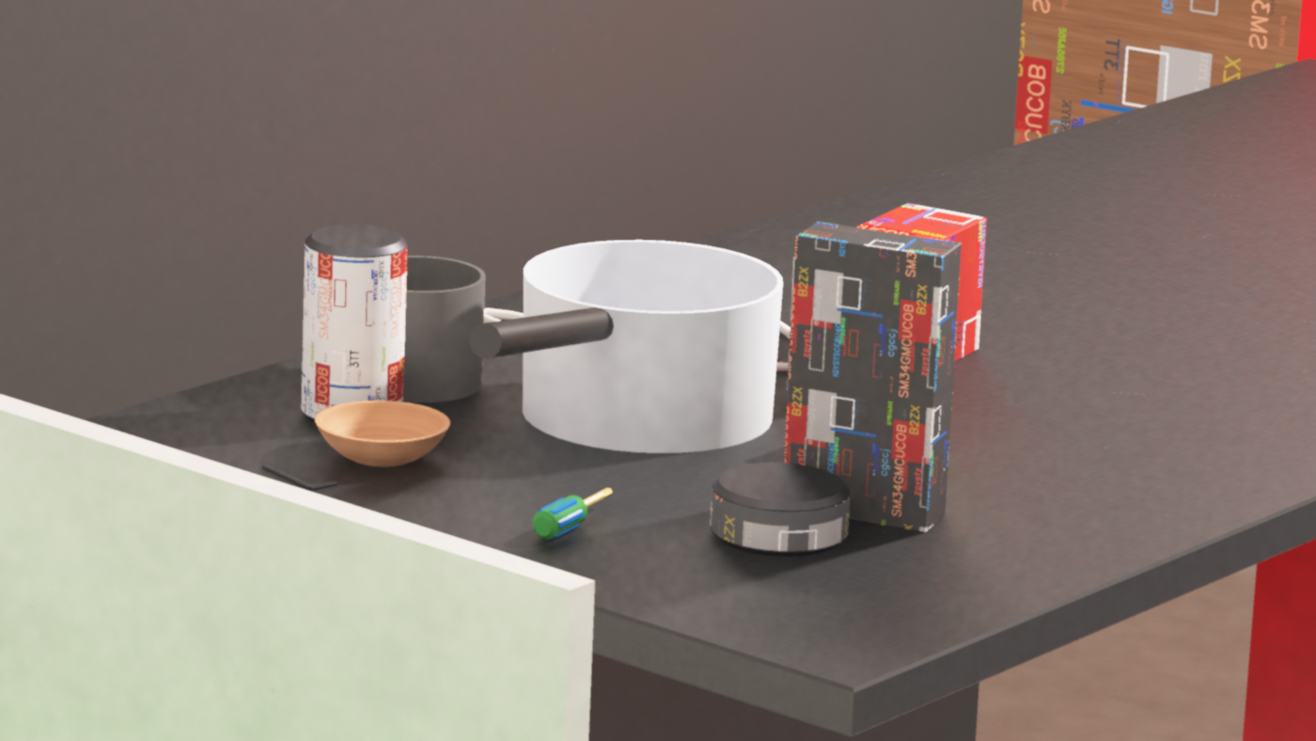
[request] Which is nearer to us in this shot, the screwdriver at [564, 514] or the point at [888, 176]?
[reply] The screwdriver at [564, 514]
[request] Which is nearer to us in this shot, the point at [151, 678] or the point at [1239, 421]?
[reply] The point at [151, 678]
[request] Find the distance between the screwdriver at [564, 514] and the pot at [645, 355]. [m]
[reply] 0.19 meters
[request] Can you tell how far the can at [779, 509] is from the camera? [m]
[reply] 3.13 meters
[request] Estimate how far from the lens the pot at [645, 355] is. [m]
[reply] 3.31 meters
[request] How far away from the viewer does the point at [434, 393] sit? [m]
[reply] 3.41 meters
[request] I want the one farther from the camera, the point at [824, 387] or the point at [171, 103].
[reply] The point at [171, 103]
